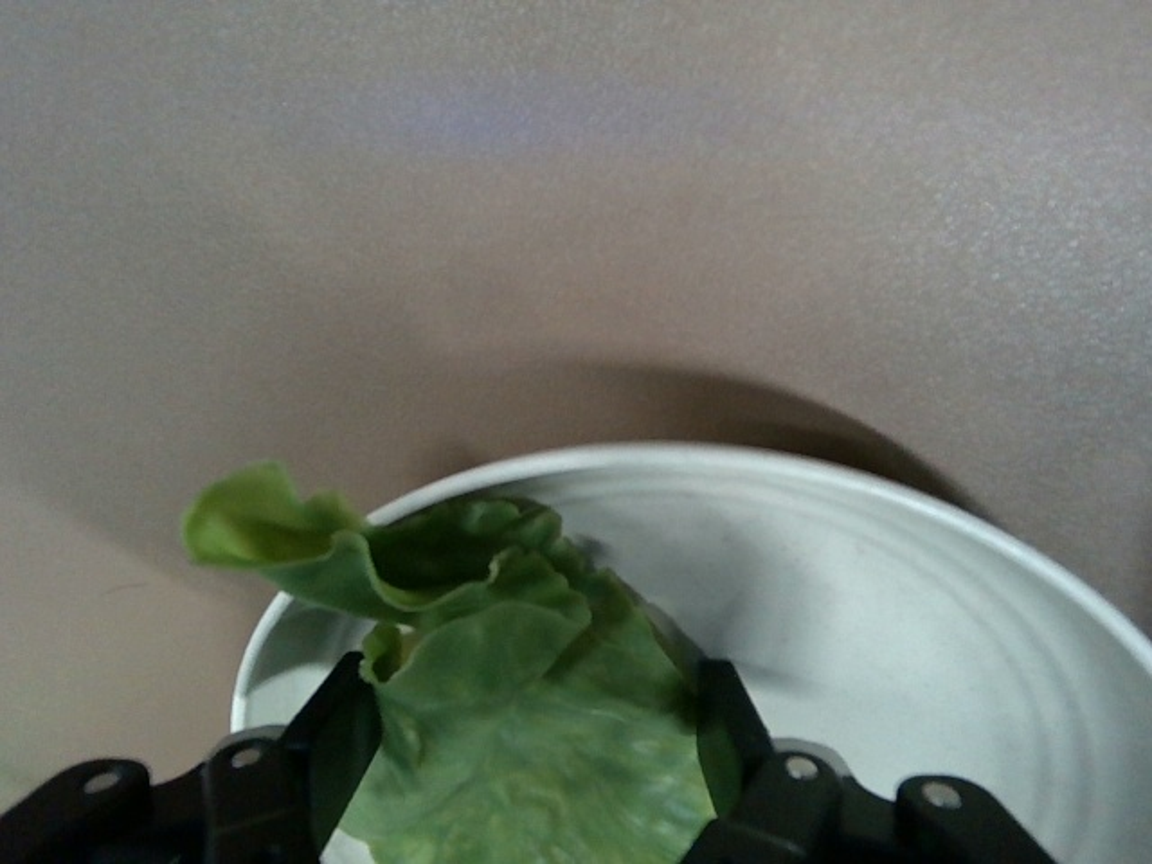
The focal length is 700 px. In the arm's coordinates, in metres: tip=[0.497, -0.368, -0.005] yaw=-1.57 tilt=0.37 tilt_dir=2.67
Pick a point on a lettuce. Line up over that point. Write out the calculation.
Lettuce: at (506, 702)
Going straight down, the gripper lands at: (537, 703)
Gap right in the image ≈ 0.002 m
Gap up in the image ≈ 0.028 m
Image right, in the arm's axes = (cos(yaw), sin(yaw)) = (cos(-1.57), sin(-1.57)) = (0.001, -1.000)
Image up, in the arm's axes = (-sin(yaw), cos(yaw)) = (1.000, 0.001)
Move = gap right × image right + gap up × image up = 0.002 × (0.001, -1.000) + 0.028 × (1.000, 0.001) = (0.028, -0.002) m
Target = tip + move = (0.497, -0.368) + (0.028, -0.002) = (0.525, -0.370) m
Length of the move = √(0.028² + (-0.002)²) = 0.028 m
Lined up to begin with (within 0.02 m)? 0.028 ≥ 0.02, so no
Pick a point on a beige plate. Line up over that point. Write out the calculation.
Beige plate: at (899, 594)
Going straight down, the gripper lands at: (537, 703)
Gap right in the image ≈ 0.073 m
Gap up in the image ≈ 0.043 m
Image right, in the arm's axes = (cos(yaw), sin(yaw)) = (cos(-1.57), sin(-1.57)) = (0.001, -1.000)
Image up, in the arm's axes = (-sin(yaw), cos(yaw)) = (1.000, 0.001)
Move = gap right × image right + gap up × image up = 0.073 × (0.001, -1.000) + 0.043 × (1.000, 0.001) = (0.043, -0.073) m
Target = tip + move = (0.497, -0.368) + (0.043, -0.073) = (0.540, -0.441) m
Length of the move = √(0.043² + (-0.073)²) = 0.085 m
Lined up to begin with (within 0.02 m)? 0.085 ≥ 0.02, so no
